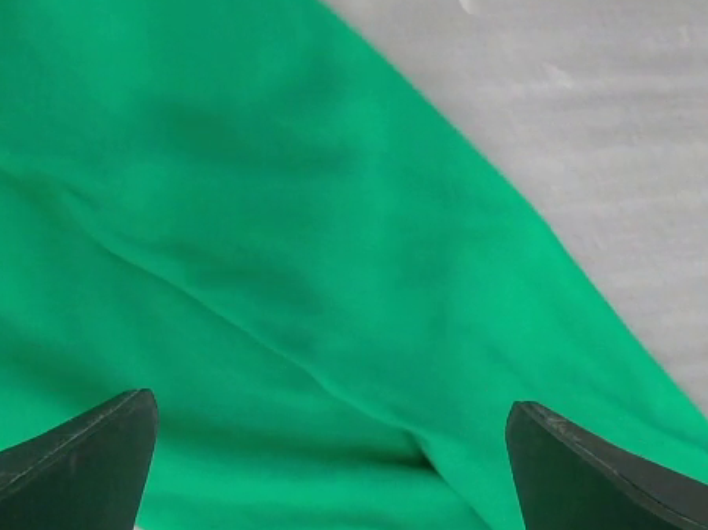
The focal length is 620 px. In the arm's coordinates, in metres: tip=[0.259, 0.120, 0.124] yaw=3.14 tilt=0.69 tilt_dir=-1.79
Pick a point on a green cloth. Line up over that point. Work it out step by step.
Green cloth: pixel (118, 176)
Going straight down, the gripper lands at: (289, 336)
Gap right in the image ~ -0.060 m
Gap up in the image ~ 0.061 m
Image right, in the arm's axes = (cos(yaw), sin(yaw)) = (cos(3.14), sin(3.14)) = (-1.000, 0.002)
Image up, in the arm's axes = (-sin(yaw), cos(yaw)) = (-0.002, -1.000)
Move = gap right * image right + gap up * image up = -0.060 * (-1.000, 0.002) + 0.061 * (-0.002, -1.000) = (0.060, -0.061) m
New position = tip + move = (0.259, 0.120) + (0.060, -0.061) = (0.319, 0.059) m
Distance to move = sqrt(0.060**2 + (-0.061)**2) = 0.086 m
Lined up to begin with (within 0.02 m)? 0.086 >= 0.02, so no
